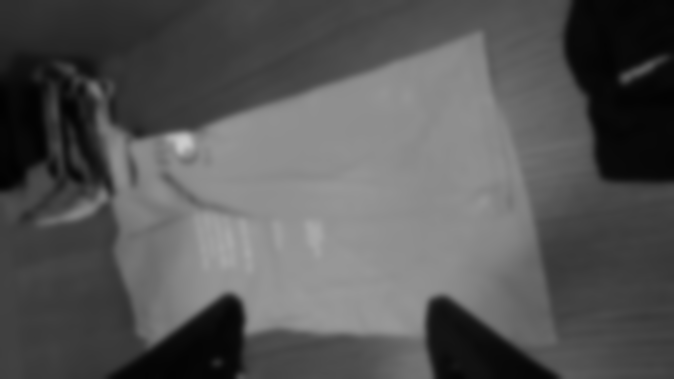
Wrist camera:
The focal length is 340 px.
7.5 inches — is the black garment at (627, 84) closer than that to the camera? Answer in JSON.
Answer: {"value": false}
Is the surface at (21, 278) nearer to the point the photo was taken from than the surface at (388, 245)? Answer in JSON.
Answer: {"value": false}
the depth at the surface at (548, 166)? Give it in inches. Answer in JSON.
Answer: {"value_in": 13.6}
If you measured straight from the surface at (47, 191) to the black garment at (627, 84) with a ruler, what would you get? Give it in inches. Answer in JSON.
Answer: {"value_in": 33.4}
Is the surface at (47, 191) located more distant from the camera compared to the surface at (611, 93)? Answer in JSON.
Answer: {"value": true}
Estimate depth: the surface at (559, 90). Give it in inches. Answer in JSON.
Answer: {"value_in": 13.4}
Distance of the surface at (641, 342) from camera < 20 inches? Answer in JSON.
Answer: {"value": true}
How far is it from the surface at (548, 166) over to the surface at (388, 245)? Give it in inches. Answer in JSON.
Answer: {"value_in": 7.6}
